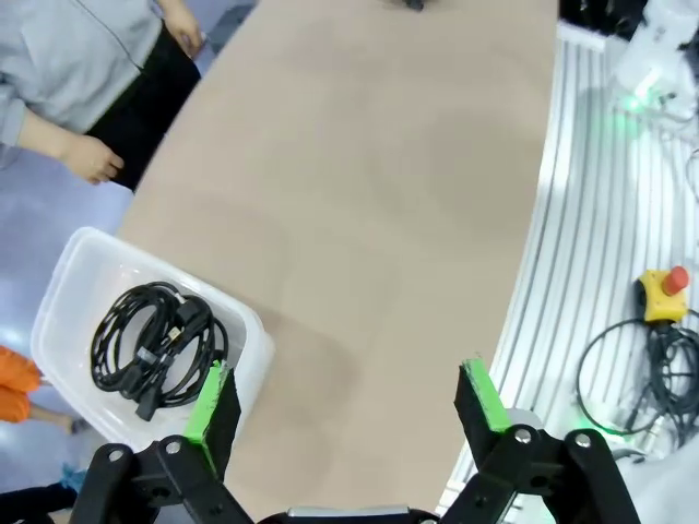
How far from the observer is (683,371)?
49.1 cm

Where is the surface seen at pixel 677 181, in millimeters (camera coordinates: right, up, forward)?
(665, 178, 582)

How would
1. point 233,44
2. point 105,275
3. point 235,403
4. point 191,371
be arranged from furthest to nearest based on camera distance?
point 233,44, point 105,275, point 191,371, point 235,403

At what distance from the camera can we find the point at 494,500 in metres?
0.071

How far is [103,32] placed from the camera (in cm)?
57.1

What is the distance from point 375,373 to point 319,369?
2.64 inches

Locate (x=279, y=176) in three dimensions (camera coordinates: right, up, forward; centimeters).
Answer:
(-9.8, 13.5, 55.1)

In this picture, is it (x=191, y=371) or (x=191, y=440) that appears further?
(x=191, y=371)

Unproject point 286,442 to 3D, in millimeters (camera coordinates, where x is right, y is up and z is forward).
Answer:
(-73, -209, 445)

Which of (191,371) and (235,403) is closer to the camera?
(235,403)

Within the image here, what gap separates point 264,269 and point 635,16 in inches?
92.51

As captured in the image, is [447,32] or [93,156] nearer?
[447,32]

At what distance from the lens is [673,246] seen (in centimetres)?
55.4

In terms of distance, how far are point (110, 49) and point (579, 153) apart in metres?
0.940

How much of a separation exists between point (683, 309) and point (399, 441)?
1.617 ft

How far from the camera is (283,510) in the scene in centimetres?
42.1

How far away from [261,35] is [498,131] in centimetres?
47.6

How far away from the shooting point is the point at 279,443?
446mm

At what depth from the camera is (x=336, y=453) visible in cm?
43.2

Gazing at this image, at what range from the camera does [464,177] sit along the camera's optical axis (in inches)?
19.73

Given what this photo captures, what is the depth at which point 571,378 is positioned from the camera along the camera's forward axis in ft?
1.763

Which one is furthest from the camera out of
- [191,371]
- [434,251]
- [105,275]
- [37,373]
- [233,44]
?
[37,373]

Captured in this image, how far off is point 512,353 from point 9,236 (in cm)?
282.1
